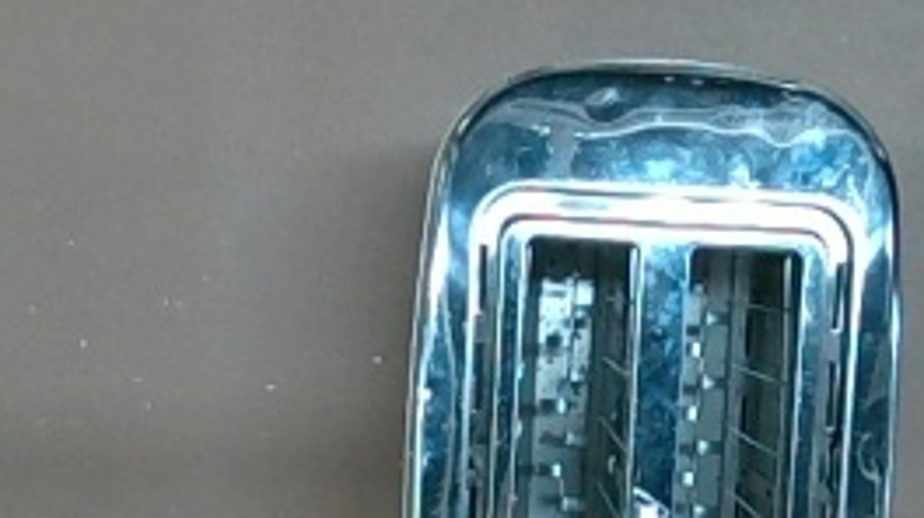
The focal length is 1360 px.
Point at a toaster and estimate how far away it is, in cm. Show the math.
Location: (656, 456)
Opposite edges: (409, 437), (891, 464)
Apparent span = √((891 − 409)² + (464 − 437)²) = 483 px
True span ≈ 15.4 cm
Distance from the camera = focal length × true span / apparent span = 1360 × 15.4 / 483 = 43.4 cm
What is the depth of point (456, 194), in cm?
42.3
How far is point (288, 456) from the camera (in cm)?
60.7
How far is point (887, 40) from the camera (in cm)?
60.2
